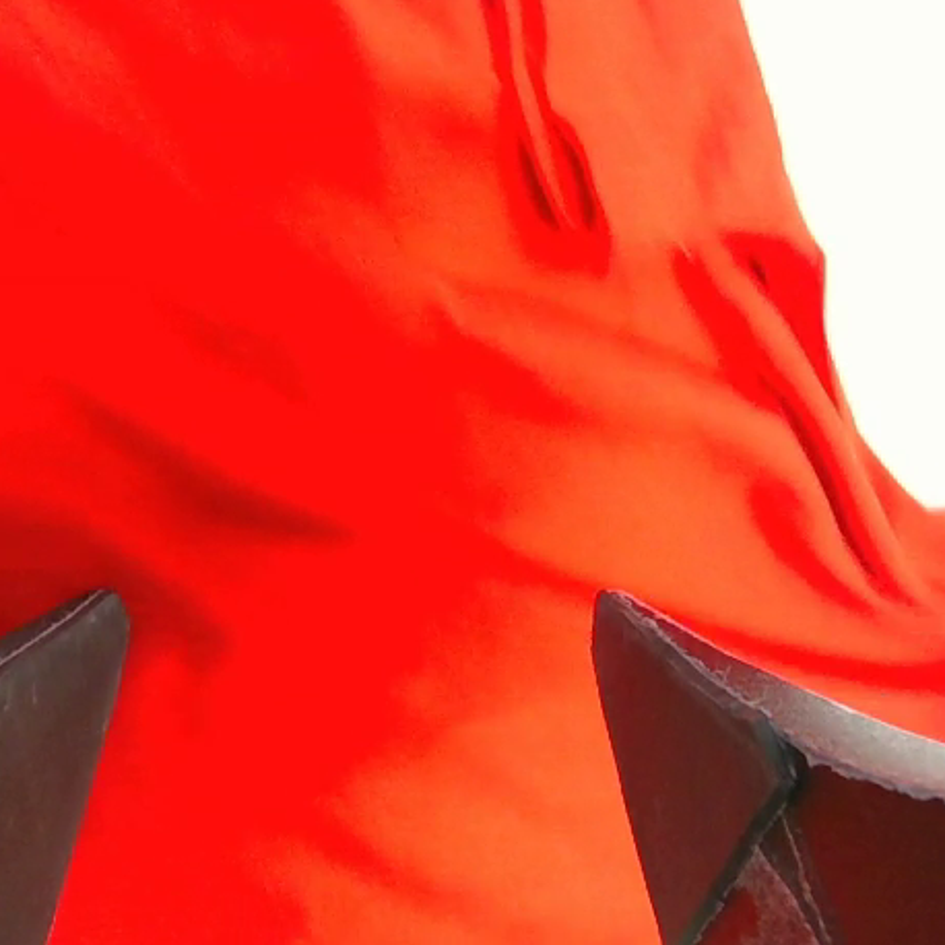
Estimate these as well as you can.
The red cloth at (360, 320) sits 55 mm from the gripper's fingertips.
